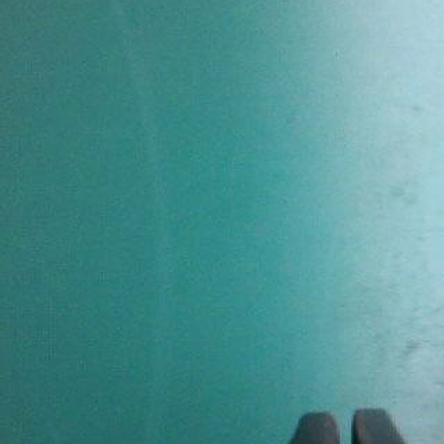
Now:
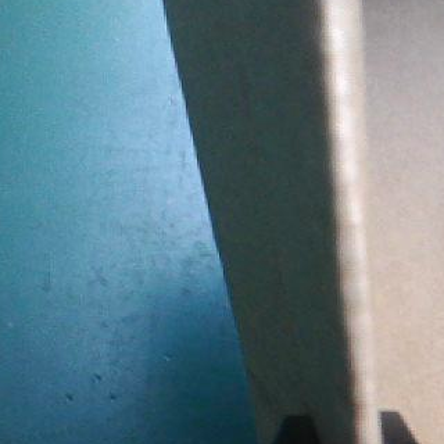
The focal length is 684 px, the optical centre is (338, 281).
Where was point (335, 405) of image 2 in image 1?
on the gripper
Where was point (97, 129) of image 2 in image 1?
out of view
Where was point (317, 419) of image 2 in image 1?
on the gripper
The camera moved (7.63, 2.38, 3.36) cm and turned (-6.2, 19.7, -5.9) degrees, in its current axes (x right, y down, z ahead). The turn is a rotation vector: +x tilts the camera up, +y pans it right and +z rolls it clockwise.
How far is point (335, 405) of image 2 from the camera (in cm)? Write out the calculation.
Same point in image 1: it moves with the camera, so can't triangulate
Depth by eye ≈ 9.5 cm
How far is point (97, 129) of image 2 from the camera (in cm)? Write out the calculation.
Same point in image 1: out of view, so can't triangulate
Depth by eye ≈ 30.3 cm
